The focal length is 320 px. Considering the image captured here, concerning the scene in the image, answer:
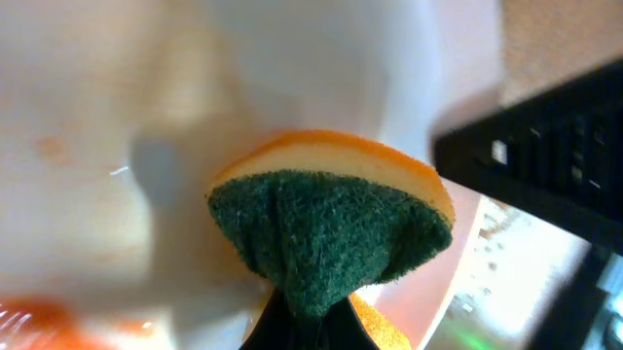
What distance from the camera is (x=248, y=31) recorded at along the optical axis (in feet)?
0.36

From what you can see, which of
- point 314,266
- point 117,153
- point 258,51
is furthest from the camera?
point 258,51

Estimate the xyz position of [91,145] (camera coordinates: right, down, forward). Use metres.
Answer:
(-0.062, -0.009, 0.088)

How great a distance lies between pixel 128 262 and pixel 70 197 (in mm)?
26

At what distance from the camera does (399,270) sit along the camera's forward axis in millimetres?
81

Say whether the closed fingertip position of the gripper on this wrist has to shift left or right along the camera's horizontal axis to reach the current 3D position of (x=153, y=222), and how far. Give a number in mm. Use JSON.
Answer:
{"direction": "left", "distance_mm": 50}

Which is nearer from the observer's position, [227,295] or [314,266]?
[314,266]

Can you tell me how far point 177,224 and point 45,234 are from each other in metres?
0.03

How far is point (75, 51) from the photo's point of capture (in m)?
0.08

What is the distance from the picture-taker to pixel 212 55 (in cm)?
10.5

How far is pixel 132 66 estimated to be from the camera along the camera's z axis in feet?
0.30

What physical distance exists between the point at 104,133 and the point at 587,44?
0.33 meters

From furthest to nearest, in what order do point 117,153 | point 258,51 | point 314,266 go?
point 258,51, point 117,153, point 314,266

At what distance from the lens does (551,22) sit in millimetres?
214

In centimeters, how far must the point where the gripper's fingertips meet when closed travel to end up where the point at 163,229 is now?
5.1

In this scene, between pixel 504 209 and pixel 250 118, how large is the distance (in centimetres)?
18.4

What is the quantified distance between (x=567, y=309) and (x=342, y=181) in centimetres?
30.9

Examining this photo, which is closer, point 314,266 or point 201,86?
point 314,266

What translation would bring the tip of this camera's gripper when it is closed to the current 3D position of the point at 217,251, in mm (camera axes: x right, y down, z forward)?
(-33, -7, 18)

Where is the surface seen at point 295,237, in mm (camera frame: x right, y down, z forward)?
(-4, 14, 71)

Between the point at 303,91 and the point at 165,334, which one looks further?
the point at 303,91

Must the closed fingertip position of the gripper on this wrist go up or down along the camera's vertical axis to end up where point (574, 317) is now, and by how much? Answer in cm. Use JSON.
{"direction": "down", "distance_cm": 8.6}

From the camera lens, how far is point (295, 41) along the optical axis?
0.12 m

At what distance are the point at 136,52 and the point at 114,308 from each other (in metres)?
0.08

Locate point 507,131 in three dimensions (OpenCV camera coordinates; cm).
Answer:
(6.3, -1.4, 10.2)

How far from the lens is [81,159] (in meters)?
0.09

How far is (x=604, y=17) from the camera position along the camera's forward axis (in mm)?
256
